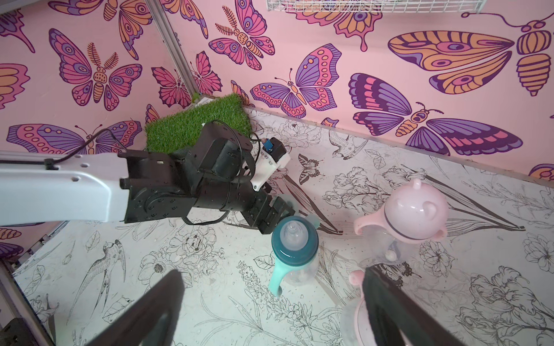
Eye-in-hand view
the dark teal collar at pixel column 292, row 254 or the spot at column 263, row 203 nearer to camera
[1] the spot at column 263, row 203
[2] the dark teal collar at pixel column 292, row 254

2

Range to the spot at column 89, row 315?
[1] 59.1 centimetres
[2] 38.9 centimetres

2

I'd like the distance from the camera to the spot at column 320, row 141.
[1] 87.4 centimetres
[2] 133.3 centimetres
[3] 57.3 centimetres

3

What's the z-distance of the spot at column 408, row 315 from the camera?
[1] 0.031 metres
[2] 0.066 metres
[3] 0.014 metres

2

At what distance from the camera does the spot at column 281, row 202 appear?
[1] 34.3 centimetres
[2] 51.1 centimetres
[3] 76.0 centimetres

1

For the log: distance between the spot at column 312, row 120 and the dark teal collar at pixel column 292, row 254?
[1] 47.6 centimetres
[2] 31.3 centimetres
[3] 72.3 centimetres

1

